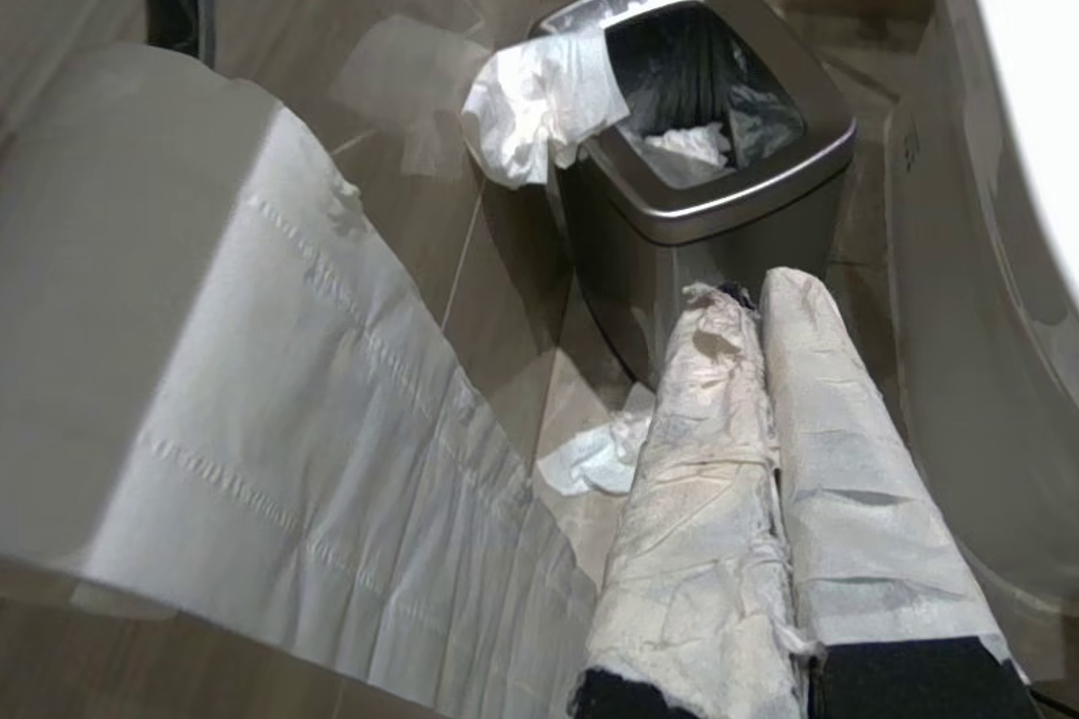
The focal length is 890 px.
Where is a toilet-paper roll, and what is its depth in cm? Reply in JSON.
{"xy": [75, 301], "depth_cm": 16.2}
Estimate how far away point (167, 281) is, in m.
0.171
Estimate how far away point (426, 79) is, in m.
0.509
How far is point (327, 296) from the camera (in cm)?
21.1
